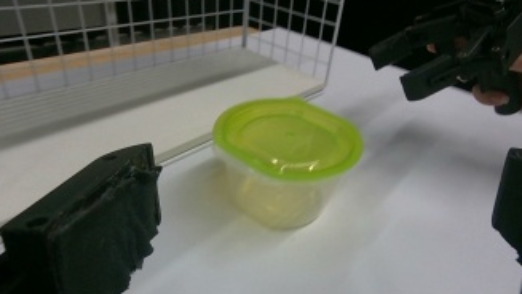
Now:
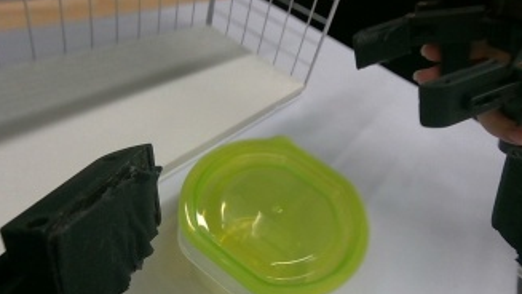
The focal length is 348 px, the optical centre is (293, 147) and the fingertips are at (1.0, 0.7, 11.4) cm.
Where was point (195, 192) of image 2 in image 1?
[223, 130]
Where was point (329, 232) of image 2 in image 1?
[330, 149]
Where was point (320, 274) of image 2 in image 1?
[321, 167]
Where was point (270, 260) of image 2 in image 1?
[282, 164]
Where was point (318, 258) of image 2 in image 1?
[320, 160]
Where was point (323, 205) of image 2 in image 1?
[326, 137]
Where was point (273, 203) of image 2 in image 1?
[287, 138]
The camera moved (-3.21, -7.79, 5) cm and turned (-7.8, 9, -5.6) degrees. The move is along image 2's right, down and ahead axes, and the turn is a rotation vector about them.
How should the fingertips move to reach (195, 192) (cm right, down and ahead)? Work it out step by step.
Same point in image 1: (223, 130)
Lens distortion: small
With the camera's turn undone = (223, 130) rotated by (7.8, -9, 5.6) degrees = (167, 70)
Shift in y = 70 - 192 = -122 px
Pixels from centre = 70 - 147 = -77 px
Depth = (focal length × move down - pixels from centre × move ahead) / shift = (348 × (-7.79) - (-77) × 5) / (-122) = (-2710.92 - (-385)) / (-122) = -2325.92 / (-122) = 19.1 cm
Right of the camera = (x - centre x) × depth / focal length = (195 - 293) × 19.1 / 348 = -5.4 cm
Down from the camera = (y - centre y) × depth / focal length = (192 - 147) × 19.1 / 348 = 2.5 cm
From the fingertips = (right, down, depth) - fingertips = (-5.4, 2.5, 19.1) - (1.0, 0.7, 11.4) = (-6.4, 1.8, 7.7) cm
Between the fingers? no
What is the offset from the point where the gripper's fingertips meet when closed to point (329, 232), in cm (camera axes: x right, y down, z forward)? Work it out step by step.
Same point in image 1: (330, 149)
Lens distortion: small
With the camera's turn undone = (330, 149) rotated by (7.8, -9, 5.6) degrees = (277, 102)
Shift in y = 102 - 232 = -130 px
Pixels from centre = 102 - 147 = -45 px
Depth = (focal length × move down - pixels from centre × move ahead) / shift = (348 × (-7.79) - (-45) × 5) / (-130) = (-2710.92 - (-225)) / (-130) = -2485.92 / (-130) = 19.1 cm
Right of the camera = (x - centre x) × depth / focal length = (329 - 293) × 19.1 / 348 = 2.0 cm
Down from the camera = (y - centre y) × depth / focal length = (232 - 147) × 19.1 / 348 = 4.7 cm
From the fingertips = (right, down, depth) - fingertips = (2.0, 4.7, 19.1) - (1.0, 0.7, 11.4) = (1.0, 4.0, 7.7) cm
Between the fingers? no
